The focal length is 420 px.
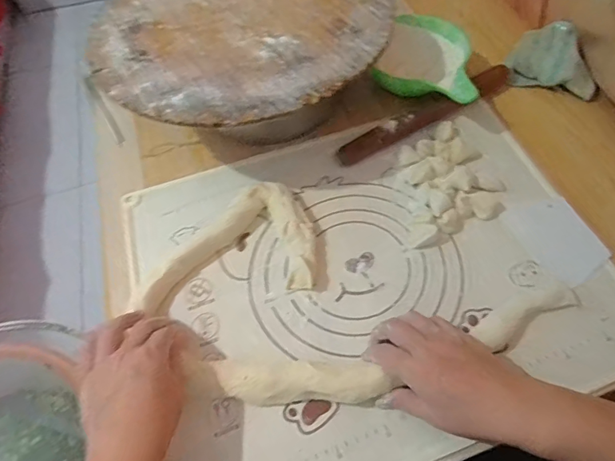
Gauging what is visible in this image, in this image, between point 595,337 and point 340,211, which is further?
point 340,211

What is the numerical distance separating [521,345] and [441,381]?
123 mm

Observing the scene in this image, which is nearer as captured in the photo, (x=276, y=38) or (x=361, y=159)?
(x=276, y=38)

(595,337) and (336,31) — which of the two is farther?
(336,31)

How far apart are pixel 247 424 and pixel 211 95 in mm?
327

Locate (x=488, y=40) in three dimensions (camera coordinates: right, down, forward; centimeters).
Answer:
(29.6, -31.0, 66.9)

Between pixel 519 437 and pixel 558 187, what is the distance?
32.9 centimetres

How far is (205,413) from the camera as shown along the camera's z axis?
0.412 metres

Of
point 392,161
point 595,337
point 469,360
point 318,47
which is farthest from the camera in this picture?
point 392,161

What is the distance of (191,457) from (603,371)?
39.5cm

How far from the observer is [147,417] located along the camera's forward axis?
1.142 feet

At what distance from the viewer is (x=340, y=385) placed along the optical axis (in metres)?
0.380

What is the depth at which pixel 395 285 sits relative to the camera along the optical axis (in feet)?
1.485

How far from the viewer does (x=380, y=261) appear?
1.548ft

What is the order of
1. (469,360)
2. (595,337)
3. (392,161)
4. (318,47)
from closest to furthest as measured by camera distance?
(469,360), (595,337), (318,47), (392,161)

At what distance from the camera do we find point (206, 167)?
576 mm

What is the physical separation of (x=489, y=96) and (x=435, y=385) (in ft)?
1.444

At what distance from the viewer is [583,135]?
54.3 cm

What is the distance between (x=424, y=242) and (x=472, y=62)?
333mm

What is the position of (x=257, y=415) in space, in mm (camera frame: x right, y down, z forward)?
(-46, 173, 403)

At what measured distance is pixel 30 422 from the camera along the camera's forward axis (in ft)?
1.983

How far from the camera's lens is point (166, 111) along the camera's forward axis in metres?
0.449

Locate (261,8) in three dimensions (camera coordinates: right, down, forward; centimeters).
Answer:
(-5.5, -27.4, 53.1)
